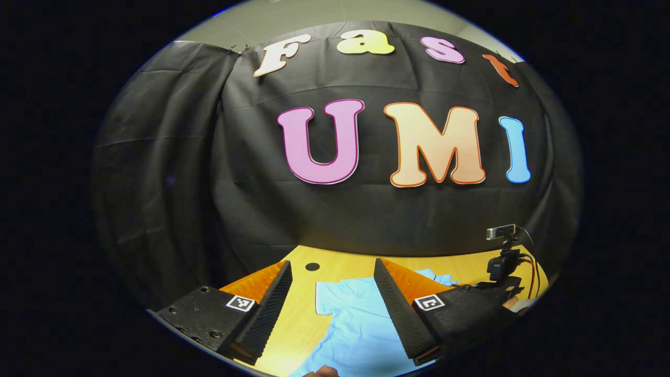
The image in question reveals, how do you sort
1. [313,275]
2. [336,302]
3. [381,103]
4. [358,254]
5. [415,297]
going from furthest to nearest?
1. [358,254]
2. [313,275]
3. [381,103]
4. [336,302]
5. [415,297]

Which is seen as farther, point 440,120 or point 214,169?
point 214,169

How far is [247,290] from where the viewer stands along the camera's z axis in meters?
0.082

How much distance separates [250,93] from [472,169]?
2.937 feet

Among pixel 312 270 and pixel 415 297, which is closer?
pixel 415 297

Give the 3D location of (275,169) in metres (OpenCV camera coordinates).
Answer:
(-0.213, -0.090, 0.580)

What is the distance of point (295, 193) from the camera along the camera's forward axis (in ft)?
1.926

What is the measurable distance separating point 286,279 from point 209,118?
85.8 cm

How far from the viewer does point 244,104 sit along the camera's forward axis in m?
0.558

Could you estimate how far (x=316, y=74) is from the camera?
45.3 cm

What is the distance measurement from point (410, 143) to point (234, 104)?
29.51 inches

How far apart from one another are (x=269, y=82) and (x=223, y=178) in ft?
1.685

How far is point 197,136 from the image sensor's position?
0.523 metres

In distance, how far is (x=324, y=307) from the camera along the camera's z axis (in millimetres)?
336

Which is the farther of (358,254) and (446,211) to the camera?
(358,254)

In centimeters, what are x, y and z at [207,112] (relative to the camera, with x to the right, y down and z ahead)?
(-60.3, -42.7, 53.6)

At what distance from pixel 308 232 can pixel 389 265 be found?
21.06 inches

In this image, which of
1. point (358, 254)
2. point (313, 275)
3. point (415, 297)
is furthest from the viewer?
point (358, 254)

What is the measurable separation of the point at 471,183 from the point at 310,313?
0.613 m

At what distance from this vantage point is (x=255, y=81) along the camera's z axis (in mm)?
525

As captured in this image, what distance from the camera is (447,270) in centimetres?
39.9

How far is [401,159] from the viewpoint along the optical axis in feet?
1.442

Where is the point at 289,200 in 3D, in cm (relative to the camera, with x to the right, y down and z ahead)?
(-16.4, 3.8, 60.3)
